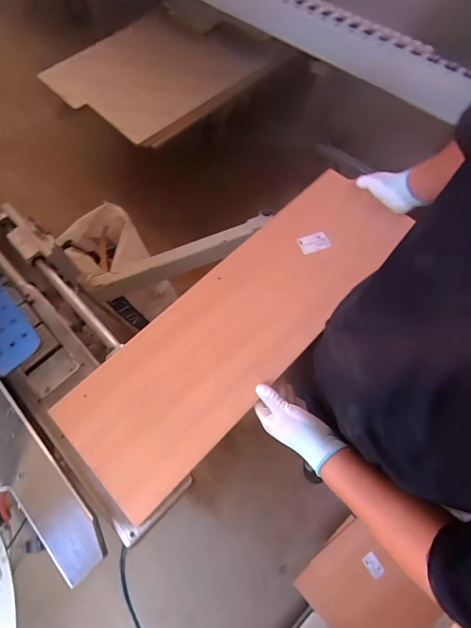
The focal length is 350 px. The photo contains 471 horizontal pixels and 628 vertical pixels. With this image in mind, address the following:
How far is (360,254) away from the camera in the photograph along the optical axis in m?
0.706

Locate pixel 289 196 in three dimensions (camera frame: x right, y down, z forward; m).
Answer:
(0.363, -0.782, 2.342)

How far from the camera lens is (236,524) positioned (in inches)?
51.71

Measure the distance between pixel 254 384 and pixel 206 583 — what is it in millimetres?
1012

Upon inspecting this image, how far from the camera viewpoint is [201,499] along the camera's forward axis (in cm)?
132.9

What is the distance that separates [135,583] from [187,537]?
0.208 m

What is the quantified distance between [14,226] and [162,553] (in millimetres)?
1143

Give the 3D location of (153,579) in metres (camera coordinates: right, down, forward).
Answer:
(-0.276, 0.895, 1.179)

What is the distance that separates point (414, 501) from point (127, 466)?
1.317 ft

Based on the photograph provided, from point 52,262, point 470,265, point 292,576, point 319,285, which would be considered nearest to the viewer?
point 470,265

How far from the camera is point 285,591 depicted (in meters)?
1.214

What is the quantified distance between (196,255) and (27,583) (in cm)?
121.0

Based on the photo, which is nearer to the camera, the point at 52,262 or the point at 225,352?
the point at 225,352

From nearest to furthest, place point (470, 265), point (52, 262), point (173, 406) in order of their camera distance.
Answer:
1. point (470, 265)
2. point (173, 406)
3. point (52, 262)

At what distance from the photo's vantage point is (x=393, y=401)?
380 mm

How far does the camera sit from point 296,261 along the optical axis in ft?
2.302

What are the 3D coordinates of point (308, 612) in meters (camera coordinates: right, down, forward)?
(0.212, 0.862, 1.012)

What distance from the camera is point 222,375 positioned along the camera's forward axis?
608 mm

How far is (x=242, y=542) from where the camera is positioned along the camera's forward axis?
128.7cm

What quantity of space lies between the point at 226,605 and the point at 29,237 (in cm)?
129.3

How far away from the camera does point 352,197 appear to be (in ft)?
2.490

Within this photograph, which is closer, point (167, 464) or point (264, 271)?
point (167, 464)

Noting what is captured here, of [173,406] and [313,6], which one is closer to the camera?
[173,406]
